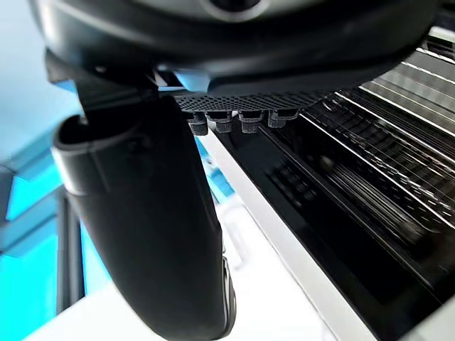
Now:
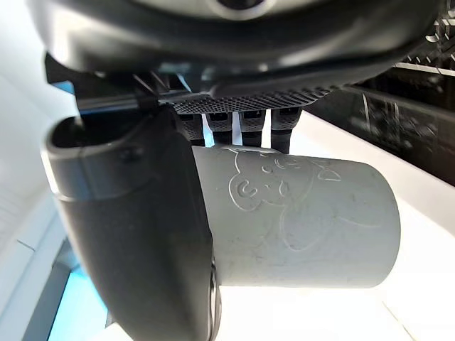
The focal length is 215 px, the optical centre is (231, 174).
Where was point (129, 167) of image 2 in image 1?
on the gripper
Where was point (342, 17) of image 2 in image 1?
on the gripper
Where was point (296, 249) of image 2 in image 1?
out of view
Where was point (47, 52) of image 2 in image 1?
on the gripper
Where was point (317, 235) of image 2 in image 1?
out of view
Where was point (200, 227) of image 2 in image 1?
on the gripper
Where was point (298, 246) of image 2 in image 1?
out of view
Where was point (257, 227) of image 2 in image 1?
out of view
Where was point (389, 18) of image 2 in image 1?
on the gripper
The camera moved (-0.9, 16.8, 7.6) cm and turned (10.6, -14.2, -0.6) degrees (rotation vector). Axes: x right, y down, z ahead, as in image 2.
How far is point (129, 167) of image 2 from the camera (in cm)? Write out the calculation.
Match in image 1: it moves with the camera, so can't triangulate
Depth by eye: about 4.5 cm
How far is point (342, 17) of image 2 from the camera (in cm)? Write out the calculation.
Match in image 1: it moves with the camera, so can't triangulate
Depth by eye: about 3.9 cm
